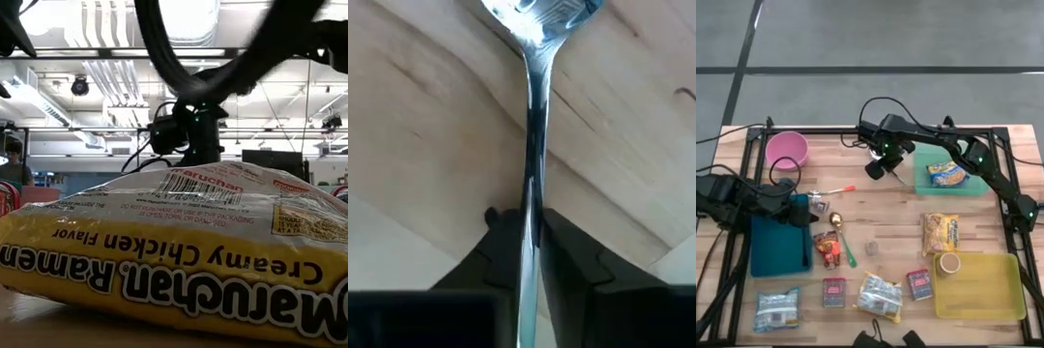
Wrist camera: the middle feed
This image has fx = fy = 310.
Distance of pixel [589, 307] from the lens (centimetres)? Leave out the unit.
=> 6.6
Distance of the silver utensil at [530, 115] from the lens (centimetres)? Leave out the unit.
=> 9.2
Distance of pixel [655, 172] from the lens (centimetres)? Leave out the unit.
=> 10.2
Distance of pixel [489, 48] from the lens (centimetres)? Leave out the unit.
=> 8.5
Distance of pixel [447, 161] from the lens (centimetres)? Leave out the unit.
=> 9.8
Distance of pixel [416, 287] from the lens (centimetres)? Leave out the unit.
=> 11.9
